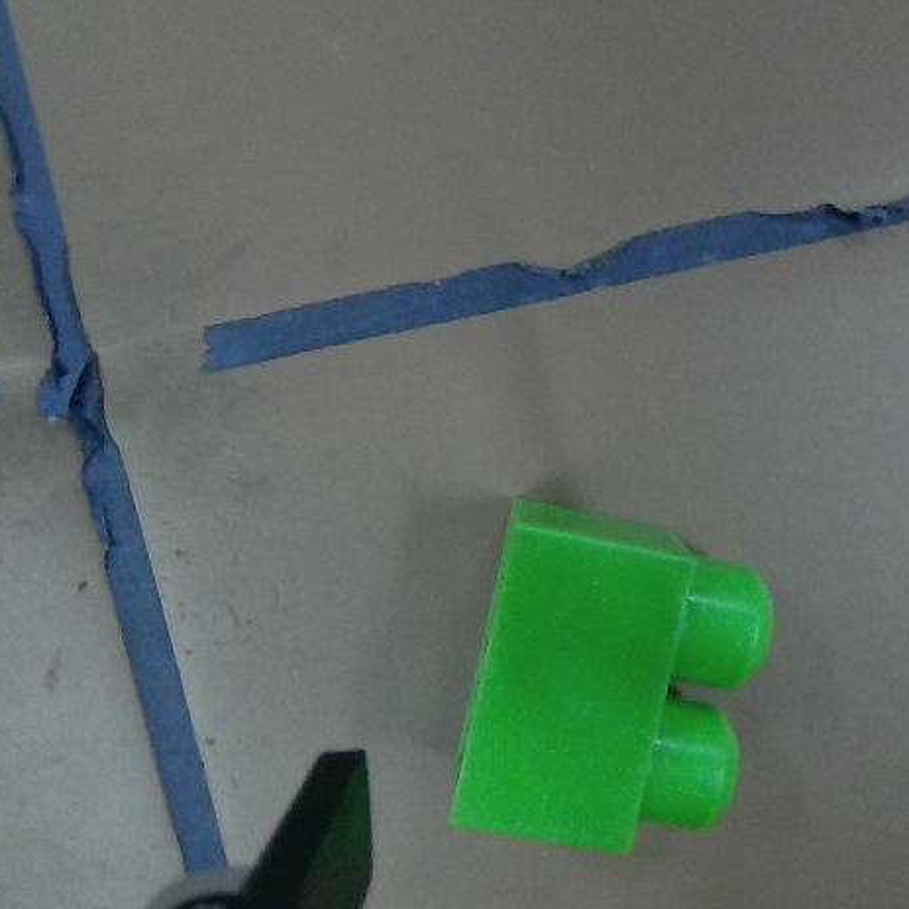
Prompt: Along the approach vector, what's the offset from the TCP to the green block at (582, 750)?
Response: 18 mm

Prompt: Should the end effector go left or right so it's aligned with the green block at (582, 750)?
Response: Left

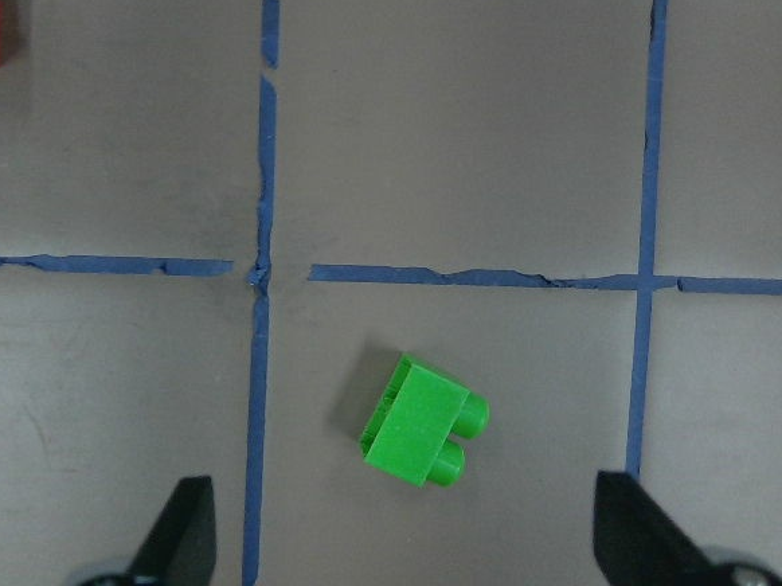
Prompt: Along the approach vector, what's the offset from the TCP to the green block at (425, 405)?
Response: 187 mm

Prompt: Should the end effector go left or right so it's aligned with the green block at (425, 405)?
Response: Right

